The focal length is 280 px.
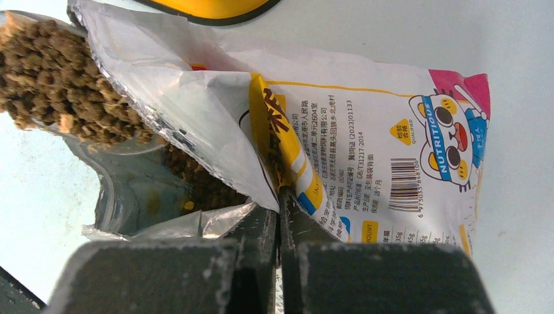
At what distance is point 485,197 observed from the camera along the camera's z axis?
28.5 cm

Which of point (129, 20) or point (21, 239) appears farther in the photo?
point (21, 239)

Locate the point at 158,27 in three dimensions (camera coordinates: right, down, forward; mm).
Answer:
(-54, -57, 123)

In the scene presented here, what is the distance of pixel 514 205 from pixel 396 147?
228mm

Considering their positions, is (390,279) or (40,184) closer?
(390,279)

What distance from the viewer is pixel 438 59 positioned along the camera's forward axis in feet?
0.975

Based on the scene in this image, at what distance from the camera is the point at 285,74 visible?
0.460 feet

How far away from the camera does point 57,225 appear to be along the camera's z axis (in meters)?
0.377

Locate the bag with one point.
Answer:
(202, 183)

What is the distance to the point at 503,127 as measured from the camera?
0.930ft

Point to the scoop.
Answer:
[59, 72]

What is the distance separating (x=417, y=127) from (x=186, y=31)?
0.127 m

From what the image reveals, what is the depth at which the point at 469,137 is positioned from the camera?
0.167 metres

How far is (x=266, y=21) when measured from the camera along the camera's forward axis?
13.12 inches

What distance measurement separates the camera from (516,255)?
0.278 metres

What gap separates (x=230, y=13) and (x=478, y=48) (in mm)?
276

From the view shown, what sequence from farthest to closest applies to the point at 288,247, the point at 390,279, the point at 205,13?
the point at 205,13 > the point at 288,247 > the point at 390,279

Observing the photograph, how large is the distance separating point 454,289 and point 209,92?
90mm

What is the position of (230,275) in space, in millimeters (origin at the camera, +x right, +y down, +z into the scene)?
(-6, 15, 35)
